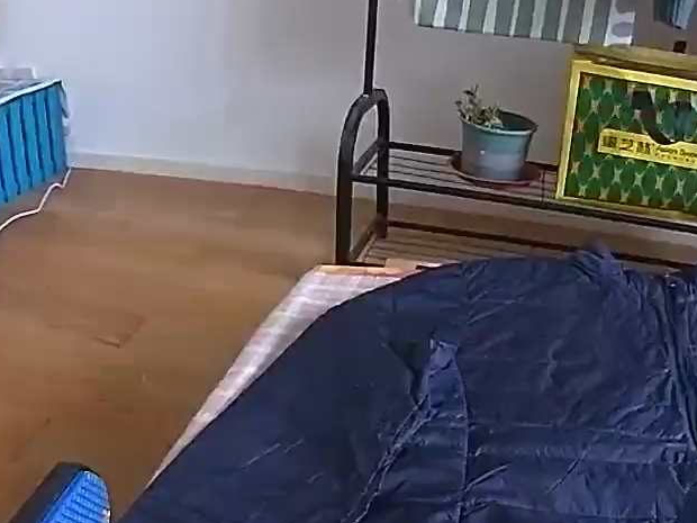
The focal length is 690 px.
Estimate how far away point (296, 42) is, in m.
1.776
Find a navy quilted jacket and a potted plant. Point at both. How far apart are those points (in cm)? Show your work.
Navy quilted jacket: pixel (438, 507), depth: about 50.8 cm
Potted plant: pixel (495, 136), depth: about 132.4 cm
Gap in the image plane: about 48.1 cm
Depth gap = 132.4 - 50.8 = 81.6 cm
Total distance = sqrt(gap in the image plane^2 + depth gap^2) = sqrt(48.1^2 + 81.6^2) = 94.7 cm
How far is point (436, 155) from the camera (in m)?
1.544
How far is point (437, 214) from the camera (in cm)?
182.1
